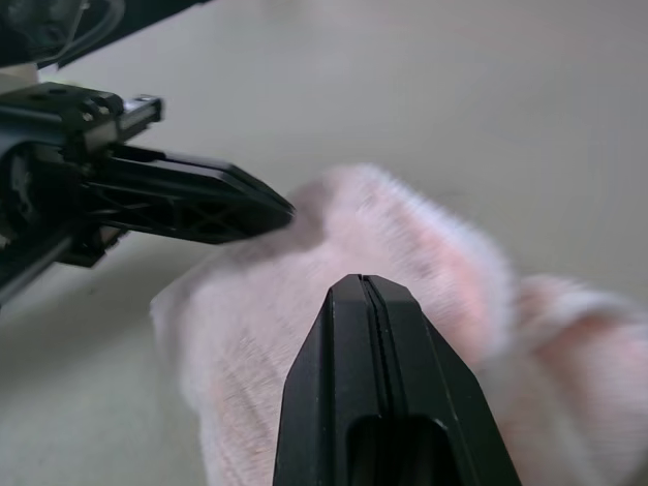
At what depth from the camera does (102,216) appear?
0.155 meters

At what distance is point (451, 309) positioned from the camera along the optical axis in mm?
107

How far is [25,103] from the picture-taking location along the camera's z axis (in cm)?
13.5

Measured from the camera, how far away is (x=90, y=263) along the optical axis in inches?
6.46

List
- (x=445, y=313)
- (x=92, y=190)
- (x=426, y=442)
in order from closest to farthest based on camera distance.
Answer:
(x=426, y=442)
(x=445, y=313)
(x=92, y=190)

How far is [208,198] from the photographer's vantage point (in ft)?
0.498

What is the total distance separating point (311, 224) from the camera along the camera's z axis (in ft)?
0.562

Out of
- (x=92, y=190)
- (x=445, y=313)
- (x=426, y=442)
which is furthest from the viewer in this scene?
(x=92, y=190)

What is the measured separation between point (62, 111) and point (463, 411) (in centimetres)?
14.9

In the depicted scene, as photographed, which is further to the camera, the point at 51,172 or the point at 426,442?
the point at 51,172

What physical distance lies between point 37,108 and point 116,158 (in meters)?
0.029

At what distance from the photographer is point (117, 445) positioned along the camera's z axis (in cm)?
16.0

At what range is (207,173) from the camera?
5.99 inches

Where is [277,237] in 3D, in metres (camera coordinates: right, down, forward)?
(-0.020, -0.002, 0.173)

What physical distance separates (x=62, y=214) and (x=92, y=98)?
1.76 inches

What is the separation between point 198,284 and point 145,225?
0.115 feet

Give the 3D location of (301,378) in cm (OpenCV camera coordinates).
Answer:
(-0.4, 2.2, 6.6)

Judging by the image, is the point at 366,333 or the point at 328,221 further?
the point at 328,221

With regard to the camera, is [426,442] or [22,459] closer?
[426,442]

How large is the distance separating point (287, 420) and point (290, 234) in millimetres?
115

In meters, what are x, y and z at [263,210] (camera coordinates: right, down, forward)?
(-0.023, -0.013, 0.157)

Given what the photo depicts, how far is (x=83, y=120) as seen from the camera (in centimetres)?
14.1

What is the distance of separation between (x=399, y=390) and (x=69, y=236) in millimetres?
140
